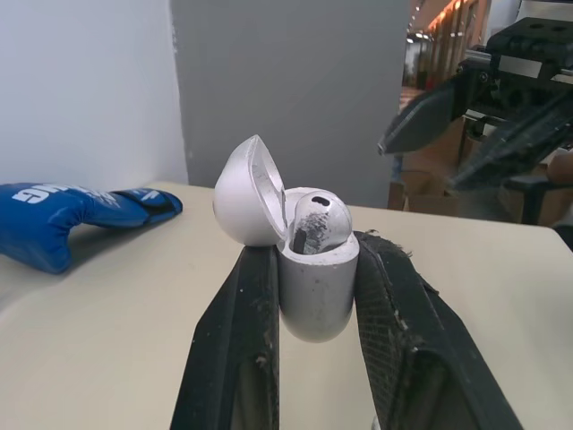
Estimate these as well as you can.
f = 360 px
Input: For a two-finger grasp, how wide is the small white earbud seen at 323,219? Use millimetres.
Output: 14 millimetres
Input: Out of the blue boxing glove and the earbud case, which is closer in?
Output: The earbud case
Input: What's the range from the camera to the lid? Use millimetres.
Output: 77 millimetres
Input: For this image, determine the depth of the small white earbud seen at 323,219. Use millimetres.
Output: 84 millimetres
